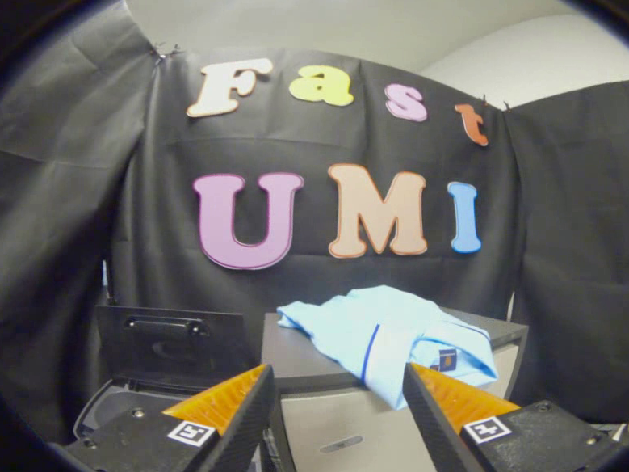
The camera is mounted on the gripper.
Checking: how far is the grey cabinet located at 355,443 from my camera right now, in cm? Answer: 22.2 cm
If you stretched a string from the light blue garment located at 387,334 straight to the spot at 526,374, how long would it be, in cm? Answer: 116.9 cm
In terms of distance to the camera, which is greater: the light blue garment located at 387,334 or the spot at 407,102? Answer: the spot at 407,102
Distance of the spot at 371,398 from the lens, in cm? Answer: 22.7 cm
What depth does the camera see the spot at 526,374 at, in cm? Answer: 75.1 cm
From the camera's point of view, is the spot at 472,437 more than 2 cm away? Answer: yep
